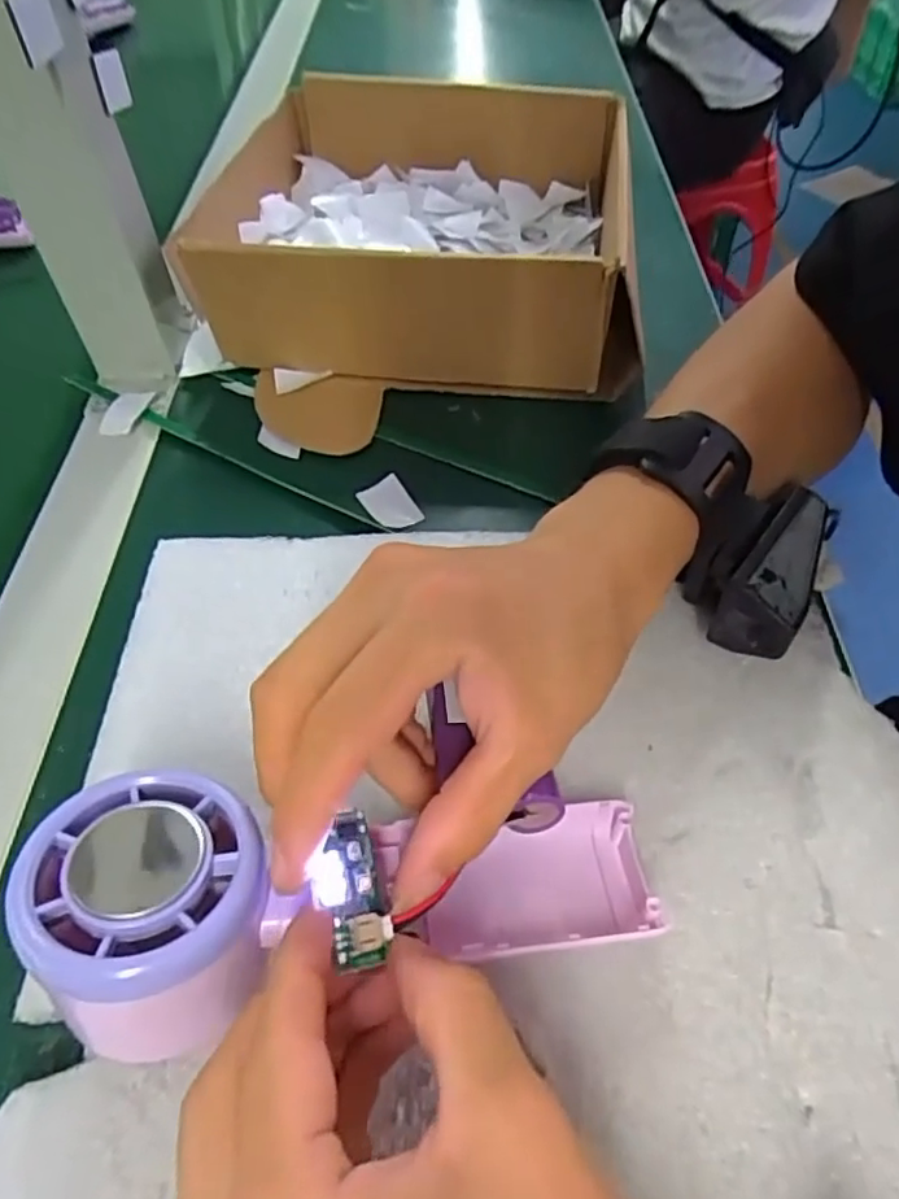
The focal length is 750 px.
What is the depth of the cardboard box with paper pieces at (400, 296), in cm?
41.8
